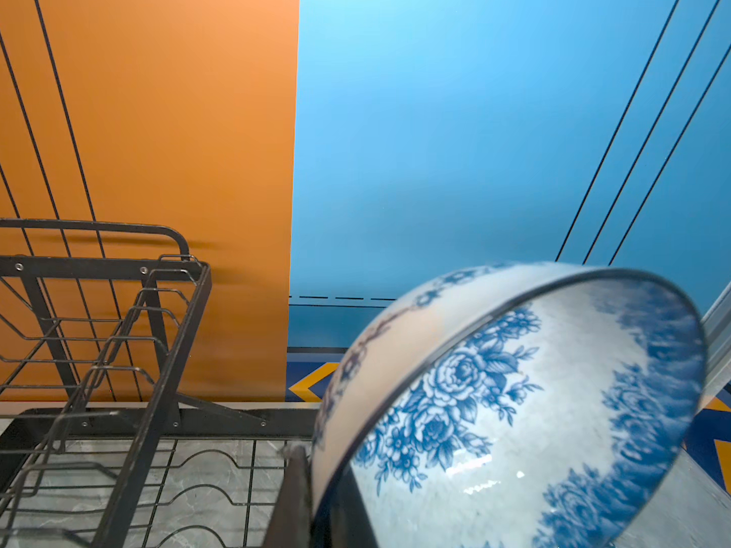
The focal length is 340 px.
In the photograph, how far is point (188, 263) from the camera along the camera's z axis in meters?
0.256

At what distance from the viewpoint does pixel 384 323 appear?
8.6 centimetres

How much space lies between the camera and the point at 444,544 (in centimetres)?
13.0

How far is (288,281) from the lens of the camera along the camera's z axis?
15.47 inches

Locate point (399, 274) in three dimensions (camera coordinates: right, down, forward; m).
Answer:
(0.037, 0.000, 0.418)

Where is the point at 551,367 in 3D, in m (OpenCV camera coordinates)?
(0.065, 0.031, 0.132)

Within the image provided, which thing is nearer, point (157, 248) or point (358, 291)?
point (157, 248)

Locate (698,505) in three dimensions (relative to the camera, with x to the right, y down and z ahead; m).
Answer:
(0.387, 0.255, 0.463)

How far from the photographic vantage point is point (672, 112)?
0.382 meters

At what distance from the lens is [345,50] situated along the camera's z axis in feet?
0.956

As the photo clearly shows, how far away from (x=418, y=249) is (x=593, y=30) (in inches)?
9.26

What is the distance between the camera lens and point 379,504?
0.125m

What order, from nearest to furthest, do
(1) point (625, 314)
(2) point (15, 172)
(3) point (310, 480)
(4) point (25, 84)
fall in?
1. (3) point (310, 480)
2. (1) point (625, 314)
3. (4) point (25, 84)
4. (2) point (15, 172)

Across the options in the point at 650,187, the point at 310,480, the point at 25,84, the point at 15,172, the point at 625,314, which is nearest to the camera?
the point at 310,480

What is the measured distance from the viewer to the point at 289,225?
35.9 centimetres

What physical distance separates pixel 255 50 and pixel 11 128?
0.750 feet

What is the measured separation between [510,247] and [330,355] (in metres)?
0.257

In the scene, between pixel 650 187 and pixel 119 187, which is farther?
pixel 650 187

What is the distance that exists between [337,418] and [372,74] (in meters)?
0.304

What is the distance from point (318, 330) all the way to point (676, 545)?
441 mm

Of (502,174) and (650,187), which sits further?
(650,187)

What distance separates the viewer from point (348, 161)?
33.9 centimetres

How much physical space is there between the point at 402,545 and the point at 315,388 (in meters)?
0.382
